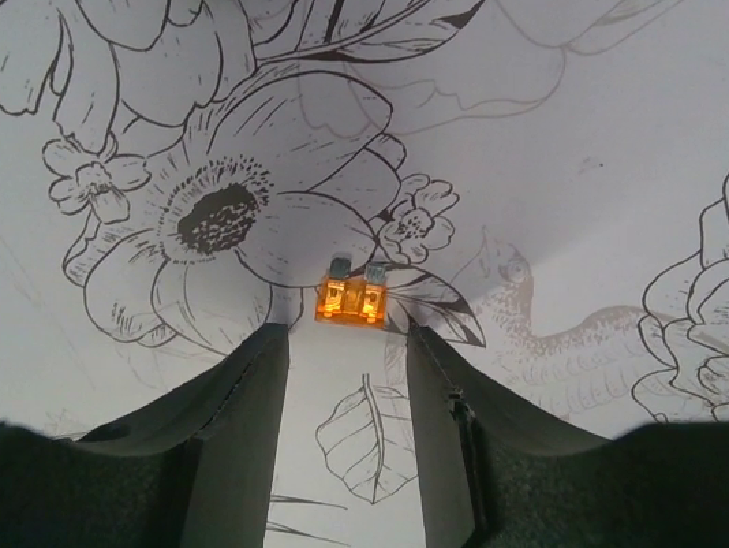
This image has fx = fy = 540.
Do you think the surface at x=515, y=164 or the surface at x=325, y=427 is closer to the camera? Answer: The surface at x=515, y=164.
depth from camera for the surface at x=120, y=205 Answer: ~13.1cm.
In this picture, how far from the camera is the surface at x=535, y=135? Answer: ~12.6cm.
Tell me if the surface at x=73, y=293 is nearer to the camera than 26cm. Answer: Yep.
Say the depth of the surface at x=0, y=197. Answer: ~12.9cm.
